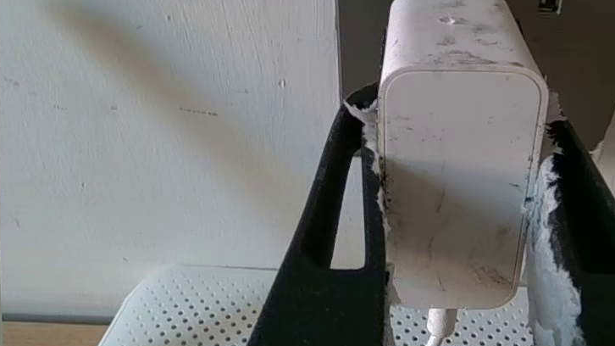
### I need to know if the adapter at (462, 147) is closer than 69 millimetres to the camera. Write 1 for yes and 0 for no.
0

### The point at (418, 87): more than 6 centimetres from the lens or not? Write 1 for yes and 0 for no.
1

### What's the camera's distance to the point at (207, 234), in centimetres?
24.1

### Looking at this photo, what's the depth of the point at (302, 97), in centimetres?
19.3

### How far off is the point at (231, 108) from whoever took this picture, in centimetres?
20.2

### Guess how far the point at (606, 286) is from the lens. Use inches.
2.9

